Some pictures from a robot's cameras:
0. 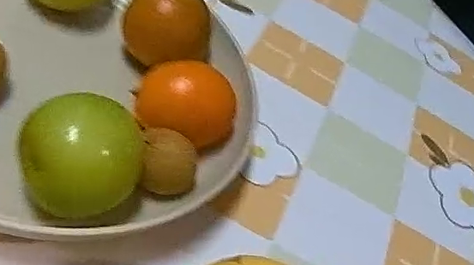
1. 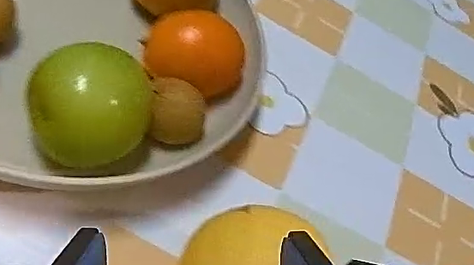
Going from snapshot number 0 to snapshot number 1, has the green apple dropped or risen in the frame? risen
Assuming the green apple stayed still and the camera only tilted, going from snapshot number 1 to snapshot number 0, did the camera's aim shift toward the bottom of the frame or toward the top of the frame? toward the top of the frame
